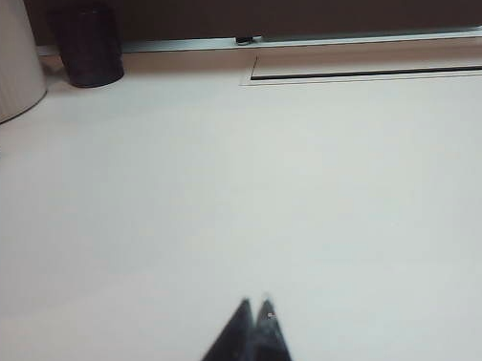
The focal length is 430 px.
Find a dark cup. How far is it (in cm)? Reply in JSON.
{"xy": [88, 43], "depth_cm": 55.1}
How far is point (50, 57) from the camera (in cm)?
67.3
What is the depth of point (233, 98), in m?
0.504
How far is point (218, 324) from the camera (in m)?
0.245
